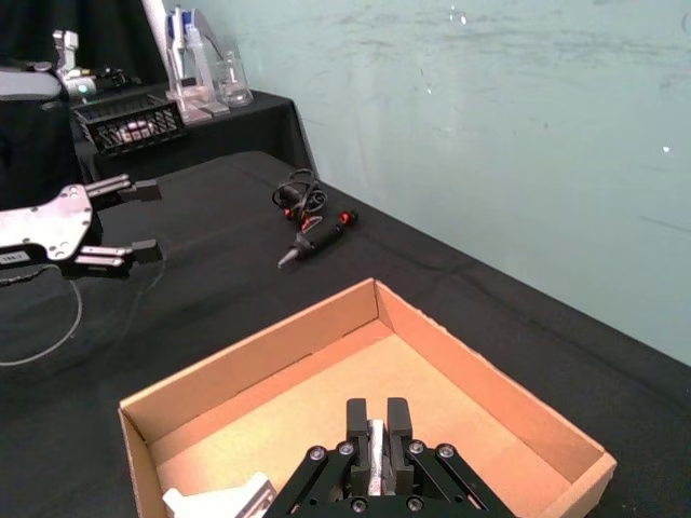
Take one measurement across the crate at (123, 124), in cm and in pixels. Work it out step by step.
True size ≈ 22.5 cm
Edges: (84, 133), (179, 114)
Apparent size = √((179 − 84)² + (133 − 114)²) = 97 px
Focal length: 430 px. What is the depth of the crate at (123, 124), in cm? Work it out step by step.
Depth = focal length × true size / apparent size = 430 × 22.5 / 97 = 99.7 cm
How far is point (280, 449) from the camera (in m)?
0.272
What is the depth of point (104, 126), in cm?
100.9
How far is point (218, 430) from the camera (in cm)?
29.0
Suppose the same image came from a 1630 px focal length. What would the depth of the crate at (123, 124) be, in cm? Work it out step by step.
Depth = focal length × true size / apparent size = 1630 × 22.5 / 97 = 378.1 cm
